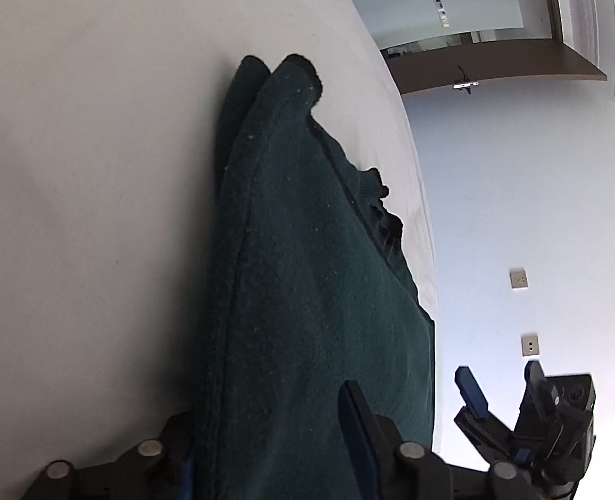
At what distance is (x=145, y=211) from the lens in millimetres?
90

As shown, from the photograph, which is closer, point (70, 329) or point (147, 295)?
point (70, 329)

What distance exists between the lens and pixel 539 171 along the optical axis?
4.422ft

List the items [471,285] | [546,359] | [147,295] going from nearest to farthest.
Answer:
[147,295] → [546,359] → [471,285]

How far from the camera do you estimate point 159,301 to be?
0.09 m

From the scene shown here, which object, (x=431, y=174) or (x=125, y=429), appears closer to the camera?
(x=125, y=429)

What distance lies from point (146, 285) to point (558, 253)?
1.61 meters

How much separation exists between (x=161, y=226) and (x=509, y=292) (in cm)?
147.0

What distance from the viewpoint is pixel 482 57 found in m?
1.63

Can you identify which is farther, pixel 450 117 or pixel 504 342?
pixel 450 117

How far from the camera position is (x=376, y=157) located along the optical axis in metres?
0.43

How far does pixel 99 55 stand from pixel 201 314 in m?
0.10

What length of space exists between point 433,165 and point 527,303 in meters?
0.85

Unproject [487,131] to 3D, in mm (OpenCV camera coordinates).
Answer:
(1008, -698, 1555)

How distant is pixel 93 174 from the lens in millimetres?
75

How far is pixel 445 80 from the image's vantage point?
166.4 centimetres

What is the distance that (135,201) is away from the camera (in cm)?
8.7

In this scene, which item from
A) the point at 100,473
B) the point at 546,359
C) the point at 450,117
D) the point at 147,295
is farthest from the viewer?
the point at 450,117

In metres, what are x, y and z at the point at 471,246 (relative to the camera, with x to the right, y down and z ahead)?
(0.758, -0.039, 1.386)

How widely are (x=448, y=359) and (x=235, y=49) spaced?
4.524ft

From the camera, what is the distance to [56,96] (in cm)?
6.4

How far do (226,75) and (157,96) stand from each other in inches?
2.34

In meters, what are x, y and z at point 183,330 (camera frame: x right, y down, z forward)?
(-0.040, 0.026, 0.099)
